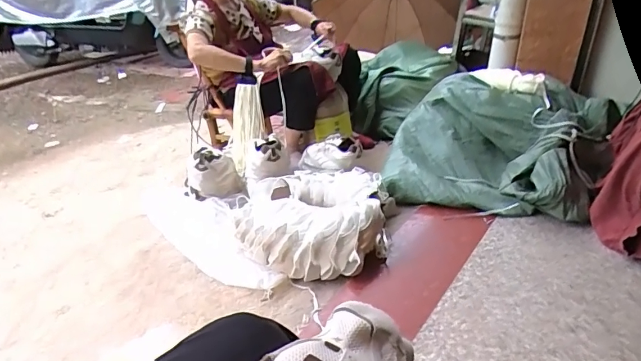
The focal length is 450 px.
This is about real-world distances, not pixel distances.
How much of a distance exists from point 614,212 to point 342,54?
918mm

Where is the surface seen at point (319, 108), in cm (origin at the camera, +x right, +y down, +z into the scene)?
(-0.5, -24.8, 155.8)

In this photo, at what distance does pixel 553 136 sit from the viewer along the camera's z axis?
1300 millimetres

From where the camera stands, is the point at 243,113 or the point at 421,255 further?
the point at 243,113

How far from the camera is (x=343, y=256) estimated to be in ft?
3.701

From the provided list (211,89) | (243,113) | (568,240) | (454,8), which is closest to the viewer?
(568,240)

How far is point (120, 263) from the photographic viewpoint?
1.455 m

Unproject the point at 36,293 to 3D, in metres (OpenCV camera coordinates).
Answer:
(-0.875, 0.349, 1.389)

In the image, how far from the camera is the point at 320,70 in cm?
150.6

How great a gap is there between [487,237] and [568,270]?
206 mm

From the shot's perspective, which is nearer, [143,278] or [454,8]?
[143,278]

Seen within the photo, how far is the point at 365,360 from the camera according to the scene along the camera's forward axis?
44.9 centimetres

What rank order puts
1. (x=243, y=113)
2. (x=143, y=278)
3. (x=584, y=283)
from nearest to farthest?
(x=584, y=283), (x=143, y=278), (x=243, y=113)

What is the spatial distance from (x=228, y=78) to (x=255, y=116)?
0.181 m

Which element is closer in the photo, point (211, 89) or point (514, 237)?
point (514, 237)

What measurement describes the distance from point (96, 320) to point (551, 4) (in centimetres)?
174.5

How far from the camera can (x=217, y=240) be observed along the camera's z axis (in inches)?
63.22

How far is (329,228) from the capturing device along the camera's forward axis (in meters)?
1.141

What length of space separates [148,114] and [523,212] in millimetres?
2222

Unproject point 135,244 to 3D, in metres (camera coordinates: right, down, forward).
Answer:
(-0.622, 0.215, 1.519)

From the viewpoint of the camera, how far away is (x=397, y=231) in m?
1.265

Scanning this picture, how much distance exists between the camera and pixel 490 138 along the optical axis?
4.593 ft

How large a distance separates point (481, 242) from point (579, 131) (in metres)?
0.432
